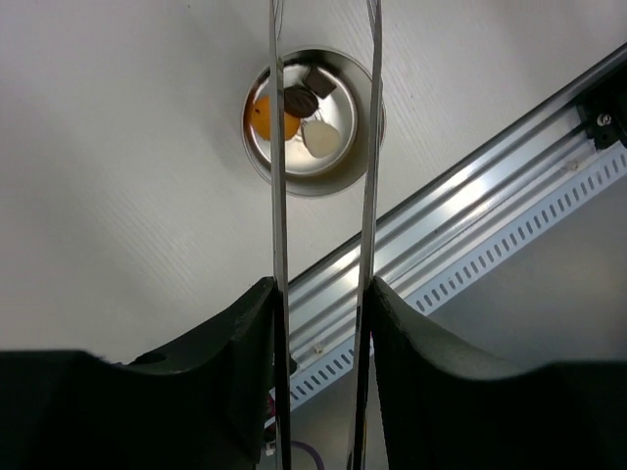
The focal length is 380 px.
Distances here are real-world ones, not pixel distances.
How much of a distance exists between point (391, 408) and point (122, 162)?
0.330 metres

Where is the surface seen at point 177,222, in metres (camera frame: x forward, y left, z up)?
(0.368, 0.136, 0.012)

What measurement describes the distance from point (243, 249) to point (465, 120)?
0.261 metres

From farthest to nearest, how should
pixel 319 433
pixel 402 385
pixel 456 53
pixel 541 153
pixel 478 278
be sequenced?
pixel 319 433 → pixel 478 278 → pixel 541 153 → pixel 456 53 → pixel 402 385

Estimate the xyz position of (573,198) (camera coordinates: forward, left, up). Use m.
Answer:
(0.439, -0.296, 0.043)

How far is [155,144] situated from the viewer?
13.44 inches

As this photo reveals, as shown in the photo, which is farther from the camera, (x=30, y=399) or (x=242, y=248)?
(x=242, y=248)

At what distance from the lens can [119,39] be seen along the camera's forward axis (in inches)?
12.17

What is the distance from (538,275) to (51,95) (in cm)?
54.2

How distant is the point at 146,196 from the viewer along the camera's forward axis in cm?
35.5

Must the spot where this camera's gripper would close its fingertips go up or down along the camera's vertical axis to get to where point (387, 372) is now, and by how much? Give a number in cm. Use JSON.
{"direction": "down", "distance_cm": 1.7}

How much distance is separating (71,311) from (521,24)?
1.717ft

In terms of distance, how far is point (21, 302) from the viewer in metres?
0.365

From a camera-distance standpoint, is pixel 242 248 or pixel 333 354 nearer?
pixel 242 248

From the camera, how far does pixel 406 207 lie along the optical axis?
407 millimetres

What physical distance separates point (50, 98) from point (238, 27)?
0.548ft

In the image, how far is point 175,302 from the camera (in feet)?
1.292

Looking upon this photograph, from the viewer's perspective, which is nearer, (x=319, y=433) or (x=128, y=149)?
(x=128, y=149)

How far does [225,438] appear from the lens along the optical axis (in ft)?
0.249

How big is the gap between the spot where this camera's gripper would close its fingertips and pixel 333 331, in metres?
0.304

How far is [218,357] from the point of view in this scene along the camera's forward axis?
0.073 metres

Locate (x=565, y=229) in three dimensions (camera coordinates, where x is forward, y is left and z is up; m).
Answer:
(0.454, -0.296, 0.007)

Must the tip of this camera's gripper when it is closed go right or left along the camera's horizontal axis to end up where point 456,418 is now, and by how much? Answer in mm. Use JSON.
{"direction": "right", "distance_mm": 18}

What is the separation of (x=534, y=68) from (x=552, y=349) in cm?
35.9

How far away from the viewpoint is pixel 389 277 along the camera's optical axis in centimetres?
43.0

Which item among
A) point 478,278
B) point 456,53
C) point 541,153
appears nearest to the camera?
point 456,53

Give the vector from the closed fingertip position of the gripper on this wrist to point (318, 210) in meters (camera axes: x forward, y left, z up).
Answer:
(0.241, 0.001, 0.045)
